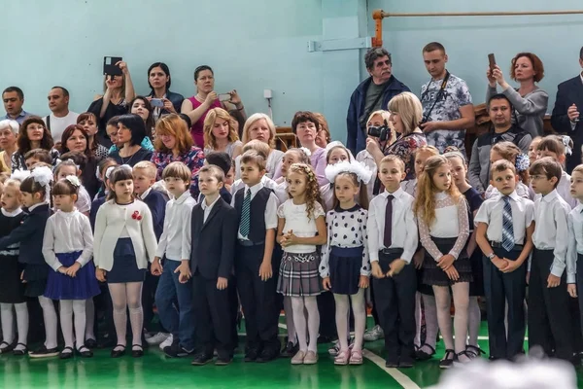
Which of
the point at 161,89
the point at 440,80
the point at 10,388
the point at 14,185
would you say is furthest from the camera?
the point at 161,89

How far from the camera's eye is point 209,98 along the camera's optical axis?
8672mm

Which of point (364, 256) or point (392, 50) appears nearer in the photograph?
point (364, 256)

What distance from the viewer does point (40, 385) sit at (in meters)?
5.58

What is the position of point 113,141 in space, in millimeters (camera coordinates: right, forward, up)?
(-1627, 7816, 483)

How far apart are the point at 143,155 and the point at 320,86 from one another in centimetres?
271

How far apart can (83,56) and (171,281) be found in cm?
497

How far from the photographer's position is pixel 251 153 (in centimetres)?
616

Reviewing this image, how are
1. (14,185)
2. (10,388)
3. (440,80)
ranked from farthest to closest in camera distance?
(440,80) → (14,185) → (10,388)

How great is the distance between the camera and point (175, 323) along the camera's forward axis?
6.48m

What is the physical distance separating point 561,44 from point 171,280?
14.7ft

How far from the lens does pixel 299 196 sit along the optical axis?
19.6 ft

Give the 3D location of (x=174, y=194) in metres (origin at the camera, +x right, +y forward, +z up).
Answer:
(-0.87, 6.35, 0.00)

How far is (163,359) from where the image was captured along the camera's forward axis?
6.27 metres

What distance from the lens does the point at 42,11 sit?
10.6 metres

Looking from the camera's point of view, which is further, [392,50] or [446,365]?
[392,50]

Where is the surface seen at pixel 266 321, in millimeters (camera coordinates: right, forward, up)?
(-177, 6117, -906)

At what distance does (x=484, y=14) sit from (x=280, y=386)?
4705 millimetres

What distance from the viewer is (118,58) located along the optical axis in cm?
942

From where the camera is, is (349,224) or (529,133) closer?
(349,224)

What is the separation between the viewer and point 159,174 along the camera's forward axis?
707 centimetres

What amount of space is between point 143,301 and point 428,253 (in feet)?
7.86

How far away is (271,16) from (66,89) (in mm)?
2525
